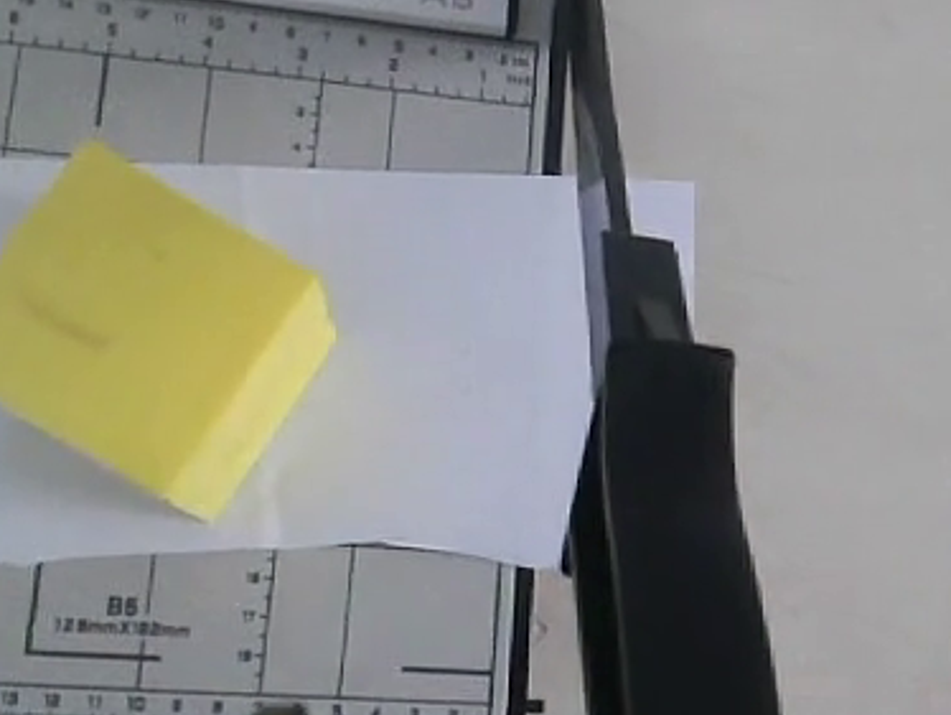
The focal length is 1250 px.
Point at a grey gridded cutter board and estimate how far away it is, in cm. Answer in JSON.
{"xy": [390, 642], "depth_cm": 33.2}
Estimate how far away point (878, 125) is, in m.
0.418
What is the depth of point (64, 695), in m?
0.318
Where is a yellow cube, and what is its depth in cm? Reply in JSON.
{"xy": [153, 337], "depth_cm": 27.7}
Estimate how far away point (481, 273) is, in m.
0.351
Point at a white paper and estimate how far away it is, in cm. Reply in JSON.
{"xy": [436, 438], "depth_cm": 34.2}
